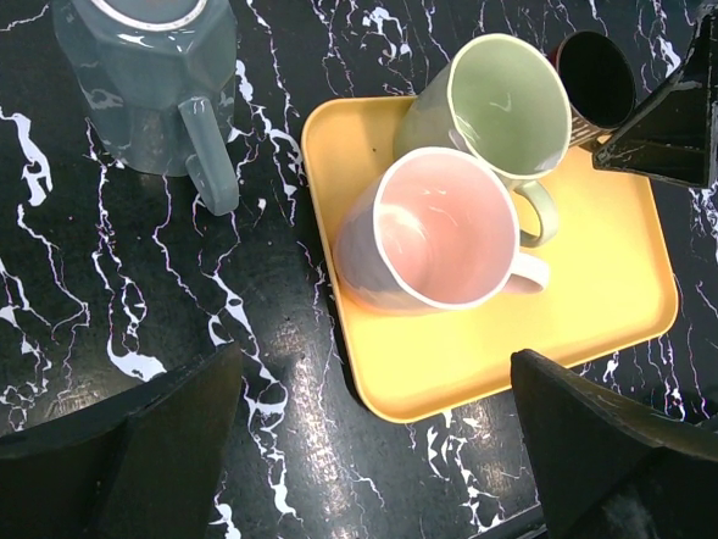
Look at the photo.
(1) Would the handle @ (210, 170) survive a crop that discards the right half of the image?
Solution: Yes
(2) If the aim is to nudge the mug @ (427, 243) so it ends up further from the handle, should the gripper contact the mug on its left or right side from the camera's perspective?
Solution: Left
